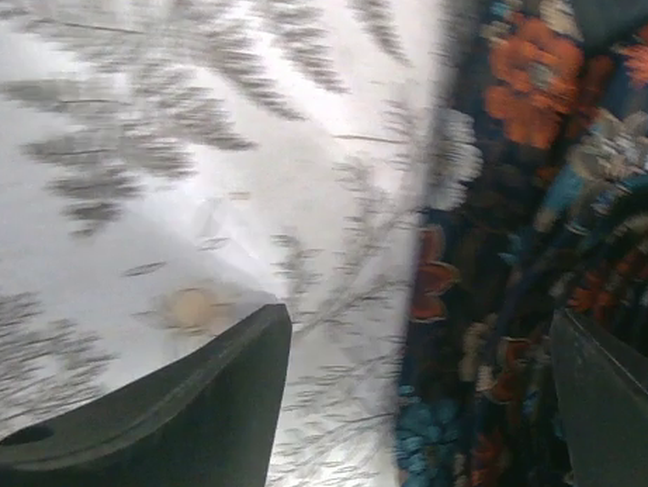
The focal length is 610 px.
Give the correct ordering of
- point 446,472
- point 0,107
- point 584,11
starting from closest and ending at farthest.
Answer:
point 0,107
point 584,11
point 446,472

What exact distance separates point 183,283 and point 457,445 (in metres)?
0.090

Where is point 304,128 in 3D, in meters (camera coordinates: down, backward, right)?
(-0.027, -0.146, -0.004)

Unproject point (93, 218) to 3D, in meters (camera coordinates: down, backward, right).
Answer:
(-0.005, -0.138, -0.048)

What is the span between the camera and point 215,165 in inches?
5.61

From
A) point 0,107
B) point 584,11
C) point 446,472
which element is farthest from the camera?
point 446,472

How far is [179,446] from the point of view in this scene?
8.6 cm

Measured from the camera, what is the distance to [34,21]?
4.93 inches

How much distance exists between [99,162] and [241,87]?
33 millimetres

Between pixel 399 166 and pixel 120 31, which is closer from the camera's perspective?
pixel 120 31

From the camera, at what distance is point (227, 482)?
0.106 meters

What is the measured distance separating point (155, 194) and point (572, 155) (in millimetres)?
105

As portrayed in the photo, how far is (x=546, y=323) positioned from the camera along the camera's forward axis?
6.34 inches

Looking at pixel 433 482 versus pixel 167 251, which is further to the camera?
pixel 433 482

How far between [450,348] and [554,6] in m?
0.096

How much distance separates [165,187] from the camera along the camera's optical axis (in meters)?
0.141

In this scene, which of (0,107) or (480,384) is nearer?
(0,107)

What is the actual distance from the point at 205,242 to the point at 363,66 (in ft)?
0.183

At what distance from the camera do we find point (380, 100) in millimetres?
150

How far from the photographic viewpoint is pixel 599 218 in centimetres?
14.9

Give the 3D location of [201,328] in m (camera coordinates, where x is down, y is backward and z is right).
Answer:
(0.020, -0.152, -0.028)

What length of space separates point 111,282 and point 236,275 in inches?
1.06

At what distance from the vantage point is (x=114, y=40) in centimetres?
13.0
